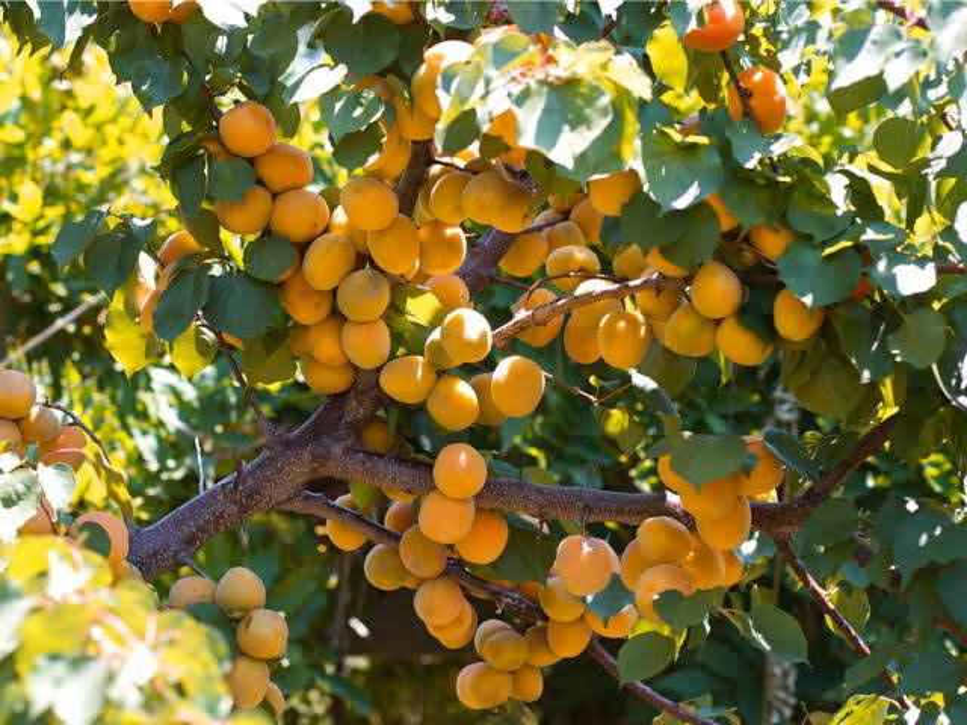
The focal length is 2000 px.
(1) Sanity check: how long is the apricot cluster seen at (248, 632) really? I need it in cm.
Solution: 12
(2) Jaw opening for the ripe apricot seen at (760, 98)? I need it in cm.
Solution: 5
